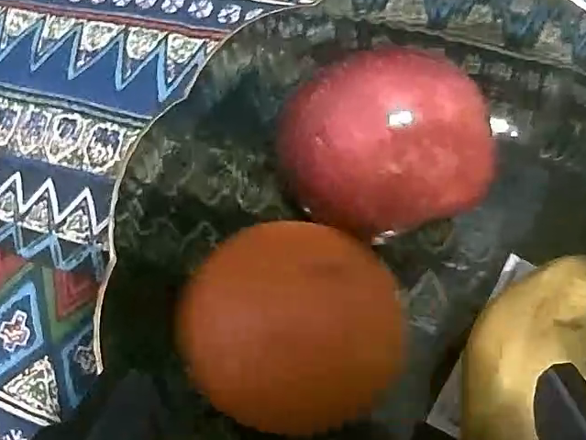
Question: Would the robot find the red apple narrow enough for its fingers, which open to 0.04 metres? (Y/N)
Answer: N.

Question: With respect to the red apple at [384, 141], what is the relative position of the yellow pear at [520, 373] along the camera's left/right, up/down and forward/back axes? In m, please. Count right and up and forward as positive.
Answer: [0.035, -0.064, -0.023]

